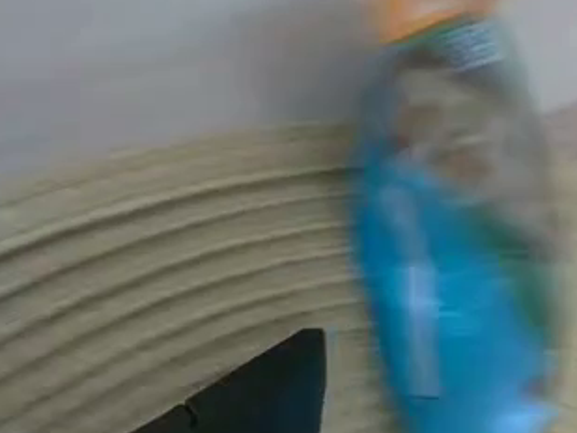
Judging from the image, how far is the glossy blue foil-like granola bar at column 450, row 290 from the point at column 94, row 417 (centimetres)? No need to be exact. Spell it out.
seven centimetres
The point at column 0, row 90 is how far from the point at column 133, row 62 (centimetres)? No need to be exact. Spell it out.
two centimetres
Estimate the distance from the camera to the glossy blue foil-like granola bar at column 450, row 290. In centimetres, please. No need to be exact. Spell it out.
eleven centimetres
Tell me the distance from the camera to the point at column 286, row 30. In centimetres, please. No need to be exact. Spell it out.
twelve centimetres
